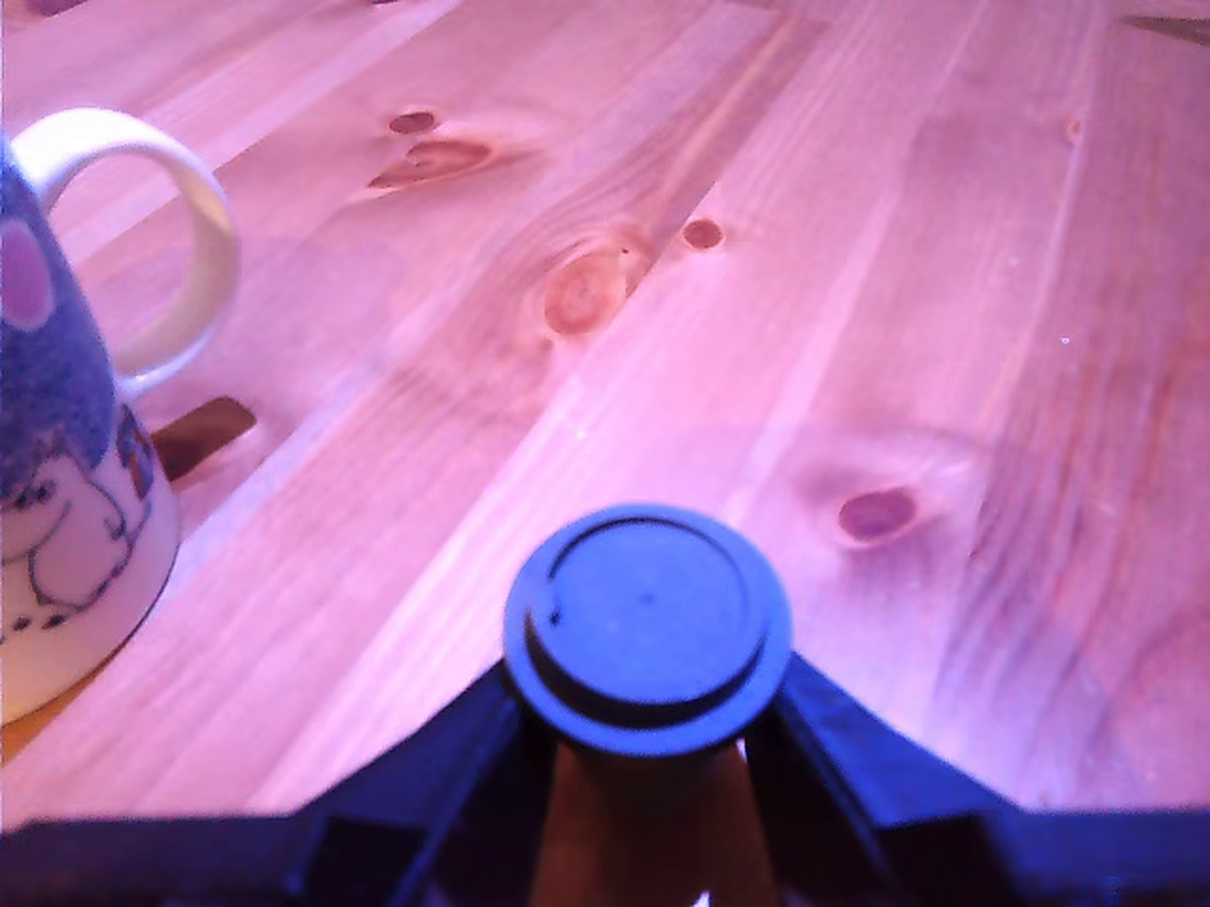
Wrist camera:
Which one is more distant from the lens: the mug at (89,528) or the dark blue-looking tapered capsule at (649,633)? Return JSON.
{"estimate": "mug"}
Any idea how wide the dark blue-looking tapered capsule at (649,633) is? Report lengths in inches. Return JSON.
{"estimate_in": 1.4}
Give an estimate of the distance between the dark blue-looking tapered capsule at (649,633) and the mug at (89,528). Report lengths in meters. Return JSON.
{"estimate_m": 0.097}
